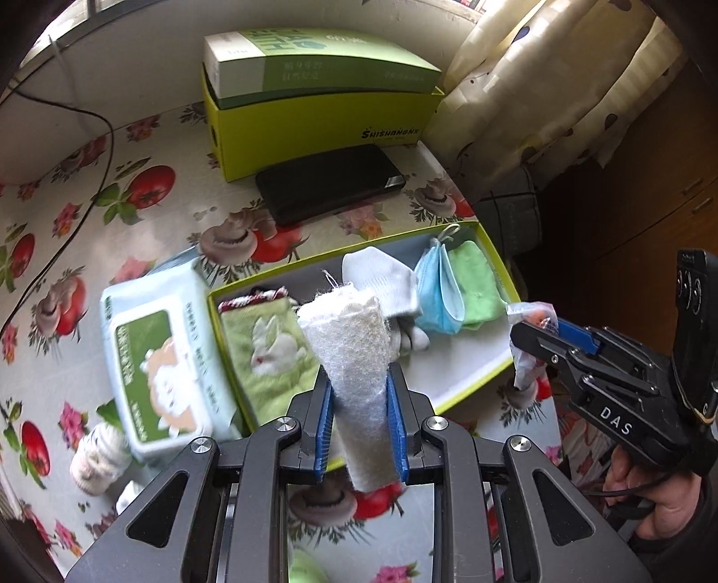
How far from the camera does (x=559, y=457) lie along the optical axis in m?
0.257

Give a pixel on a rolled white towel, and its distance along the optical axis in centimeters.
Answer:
(350, 340), 10.4 centimeters

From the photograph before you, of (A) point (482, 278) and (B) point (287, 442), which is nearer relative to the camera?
(B) point (287, 442)

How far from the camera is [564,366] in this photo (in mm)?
122

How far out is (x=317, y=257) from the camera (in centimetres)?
22.0

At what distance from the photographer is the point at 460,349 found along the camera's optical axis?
0.261m

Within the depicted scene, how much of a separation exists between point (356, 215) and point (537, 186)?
70.7 cm

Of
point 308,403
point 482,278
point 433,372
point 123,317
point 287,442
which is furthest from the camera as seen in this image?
point 482,278

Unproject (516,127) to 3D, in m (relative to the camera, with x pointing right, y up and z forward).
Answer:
(0.247, 0.270, 0.314)

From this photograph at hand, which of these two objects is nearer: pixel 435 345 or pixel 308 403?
pixel 308 403

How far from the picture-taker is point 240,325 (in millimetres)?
152

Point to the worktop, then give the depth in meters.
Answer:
(148,210), 0.225 meters

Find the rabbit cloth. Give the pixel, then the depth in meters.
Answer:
[269, 354], 0.158 meters

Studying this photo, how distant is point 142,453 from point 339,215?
275 mm

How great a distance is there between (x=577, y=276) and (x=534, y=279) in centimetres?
15.9

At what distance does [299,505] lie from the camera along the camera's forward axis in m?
0.184

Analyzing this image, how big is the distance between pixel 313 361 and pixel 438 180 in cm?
29.3

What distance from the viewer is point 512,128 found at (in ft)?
1.045

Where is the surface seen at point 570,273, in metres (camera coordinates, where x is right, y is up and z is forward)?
(0.667, 0.087, 0.672)

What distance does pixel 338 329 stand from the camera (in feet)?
0.337
